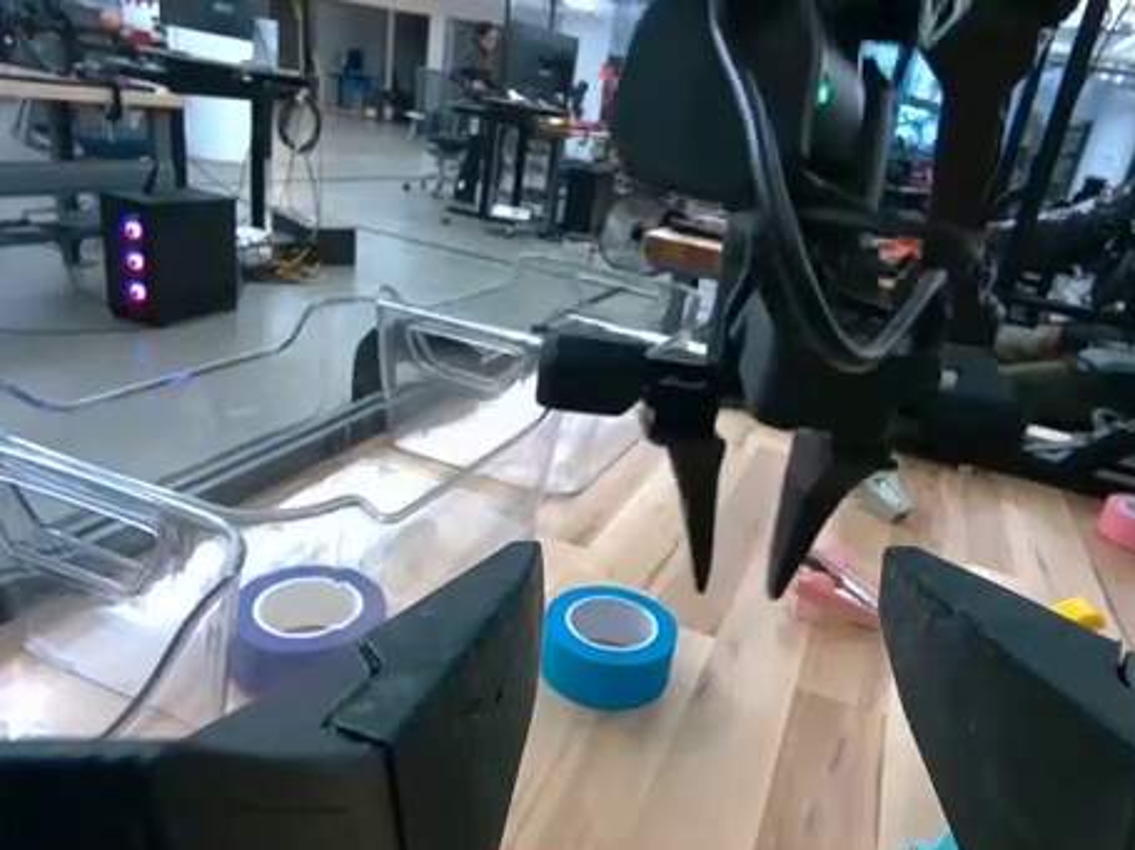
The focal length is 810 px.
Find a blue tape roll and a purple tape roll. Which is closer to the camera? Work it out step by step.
Blue tape roll: pixel (607, 624), depth: about 37.3 cm
Purple tape roll: pixel (315, 609), depth: about 33.8 cm
Depths: 33.8 < 37.3
Answer: purple tape roll
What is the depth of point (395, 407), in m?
0.579
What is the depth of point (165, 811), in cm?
3.5
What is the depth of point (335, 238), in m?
4.623
